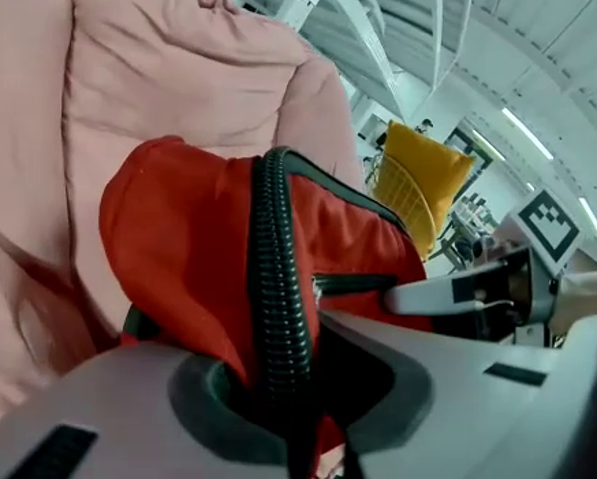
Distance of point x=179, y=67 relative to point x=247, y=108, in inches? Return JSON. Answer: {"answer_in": 4.9}
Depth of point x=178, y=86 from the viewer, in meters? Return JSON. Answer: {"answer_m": 0.190}
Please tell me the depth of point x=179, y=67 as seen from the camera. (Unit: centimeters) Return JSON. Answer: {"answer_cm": 17.5}
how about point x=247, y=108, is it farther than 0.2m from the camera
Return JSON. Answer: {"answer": true}
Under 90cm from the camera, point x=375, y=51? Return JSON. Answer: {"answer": true}
